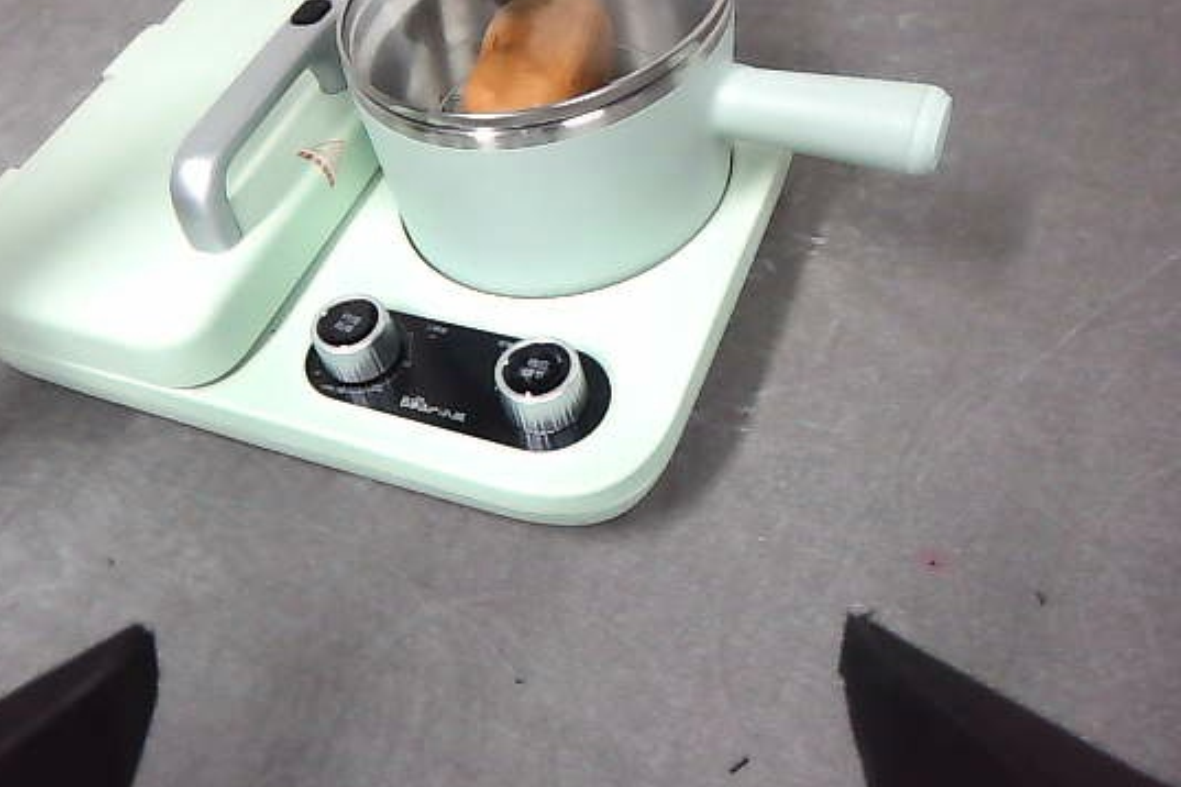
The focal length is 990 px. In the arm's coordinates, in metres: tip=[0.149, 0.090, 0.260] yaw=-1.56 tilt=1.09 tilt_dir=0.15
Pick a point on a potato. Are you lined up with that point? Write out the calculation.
Potato: pixel (537, 51)
Going straight down, the gripper lands: below the image
Gap right in the image ≈ -0.008 m
Gap up in the image ≈ 0.294 m
Image right, in the arm's axes = (cos(yaw), sin(yaw)) = (cos(-1.56), sin(-1.56)) = (0.011, -1.000)
Image up, in the arm's axes = (-sin(yaw), cos(yaw)) = (1.000, 0.011)
Move = gap right × image right + gap up × image up = -0.008 × (0.011, -1.000) + 0.294 × (1.000, 0.011) = (0.294, 0.011) m
Target = tip + move = (0.149, 0.090) + (0.294, 0.011) = (0.443, 0.101) m
Distance to move = √(0.294² + 0.011²) = 0.294 m
Lined up (within 0.02 m)? 0.294 ≥ 0.02, so no
